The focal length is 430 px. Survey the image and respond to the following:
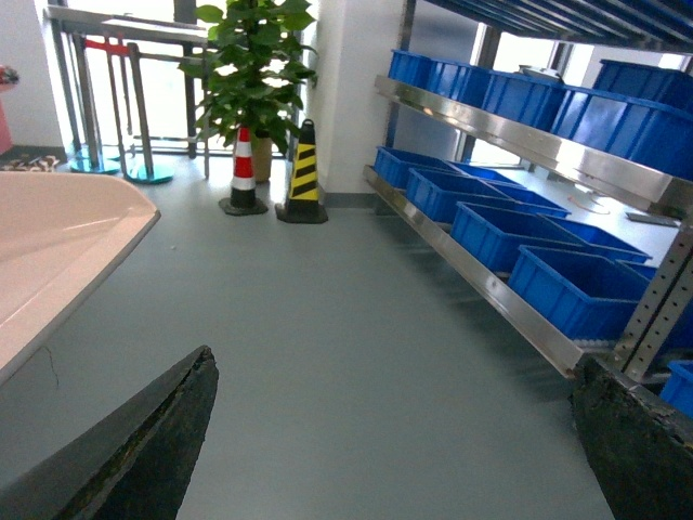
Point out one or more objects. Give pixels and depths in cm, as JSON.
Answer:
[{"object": "shelf", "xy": [509, 141], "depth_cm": 163.1}]

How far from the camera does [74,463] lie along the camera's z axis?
0.214 feet

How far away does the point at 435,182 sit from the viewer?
2.491 meters

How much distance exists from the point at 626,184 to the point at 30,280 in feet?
4.446

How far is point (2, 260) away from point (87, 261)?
0.067 metres

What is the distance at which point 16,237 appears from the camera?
11.05 inches

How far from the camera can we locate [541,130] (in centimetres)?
152.6

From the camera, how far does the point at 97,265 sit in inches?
9.69

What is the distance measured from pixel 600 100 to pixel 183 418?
1.527m

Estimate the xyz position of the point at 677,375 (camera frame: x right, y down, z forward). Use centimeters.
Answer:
(84.3, 28.0, 112.3)

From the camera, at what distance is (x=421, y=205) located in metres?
2.328

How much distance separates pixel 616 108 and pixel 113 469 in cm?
150.2

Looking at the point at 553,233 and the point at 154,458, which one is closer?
the point at 154,458

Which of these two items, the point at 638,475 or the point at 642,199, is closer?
the point at 638,475

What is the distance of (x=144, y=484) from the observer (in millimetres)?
74

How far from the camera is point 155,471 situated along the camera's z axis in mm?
76

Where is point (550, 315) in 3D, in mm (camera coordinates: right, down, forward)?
(682, 165, 1501)

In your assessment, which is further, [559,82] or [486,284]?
[486,284]
